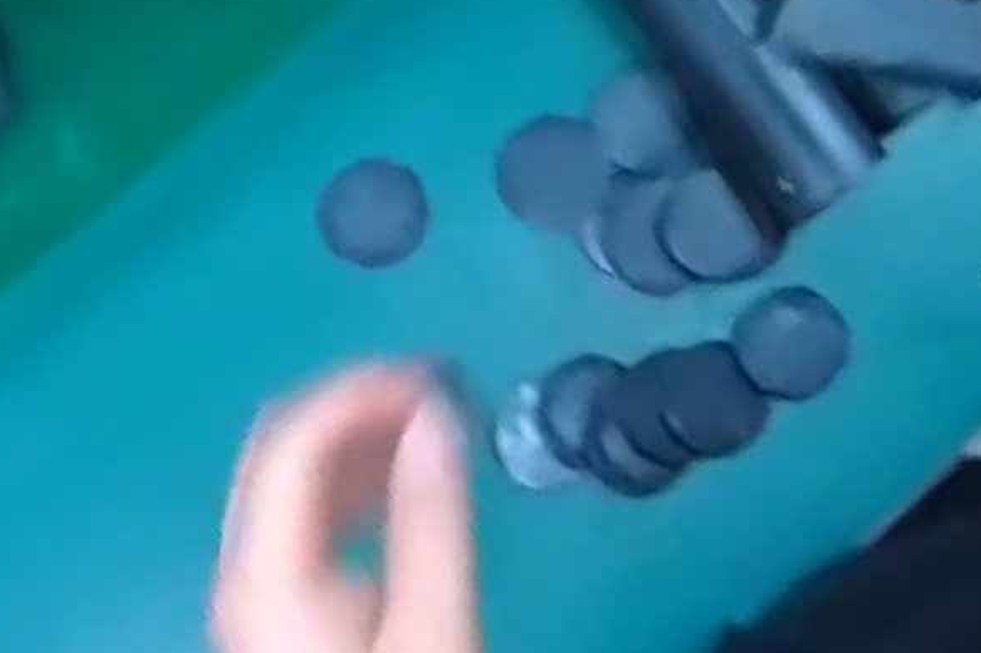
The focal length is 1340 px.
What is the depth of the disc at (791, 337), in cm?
61.3
